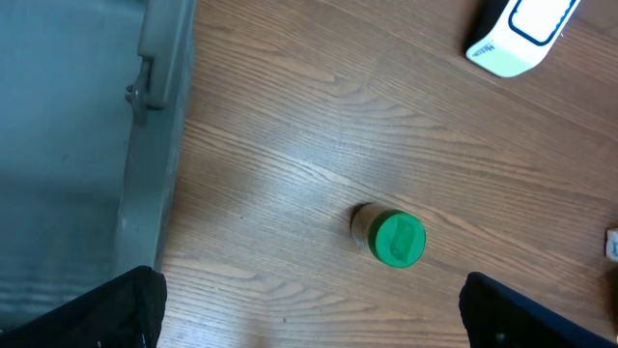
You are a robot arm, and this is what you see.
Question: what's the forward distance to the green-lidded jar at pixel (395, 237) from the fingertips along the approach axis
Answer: around 0.224 meters

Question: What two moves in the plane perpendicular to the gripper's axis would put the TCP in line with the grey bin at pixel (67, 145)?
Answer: left 0.278 meters and down 0.054 meters

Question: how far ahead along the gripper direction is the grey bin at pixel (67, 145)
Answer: around 0.261 meters

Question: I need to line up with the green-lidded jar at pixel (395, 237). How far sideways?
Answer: right 0.098 meters

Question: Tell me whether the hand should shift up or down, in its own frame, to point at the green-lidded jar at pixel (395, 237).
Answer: down

